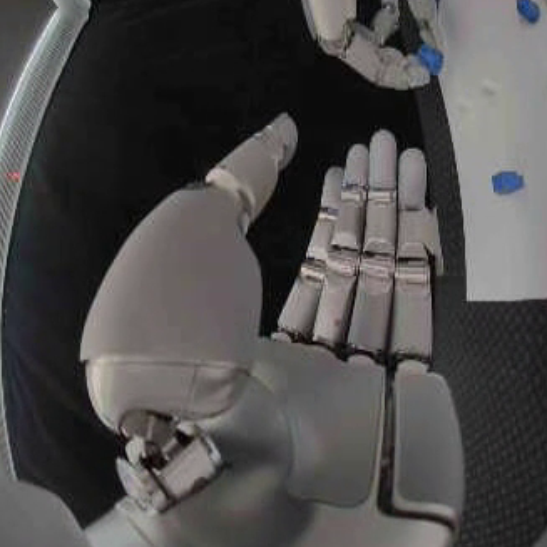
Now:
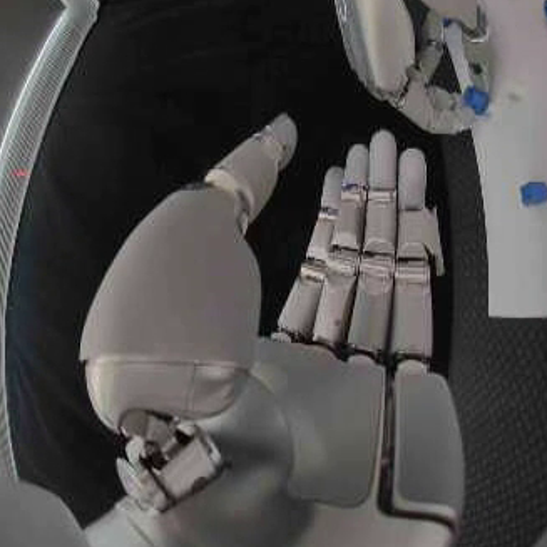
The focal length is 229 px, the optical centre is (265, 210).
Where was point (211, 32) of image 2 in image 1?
[204, 31]
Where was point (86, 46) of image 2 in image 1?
[78, 45]
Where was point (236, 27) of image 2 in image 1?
[229, 25]
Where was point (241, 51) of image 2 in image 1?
[234, 49]
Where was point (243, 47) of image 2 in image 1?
[235, 45]
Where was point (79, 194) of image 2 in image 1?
[75, 195]
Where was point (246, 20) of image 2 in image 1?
[239, 19]
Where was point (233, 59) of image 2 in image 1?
[226, 57]
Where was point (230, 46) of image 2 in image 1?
[222, 44]
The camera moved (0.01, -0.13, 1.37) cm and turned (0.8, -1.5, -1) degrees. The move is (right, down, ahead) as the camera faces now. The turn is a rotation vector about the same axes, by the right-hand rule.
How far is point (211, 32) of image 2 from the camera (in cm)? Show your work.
In image 1: (204, 31)
Lens distortion: too large to triangulate
Depth by eye ≈ 79.3 cm
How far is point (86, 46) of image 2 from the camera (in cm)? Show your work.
In image 1: (78, 45)
Lens distortion: too large to triangulate
Depth by eye ≈ 103.8 cm
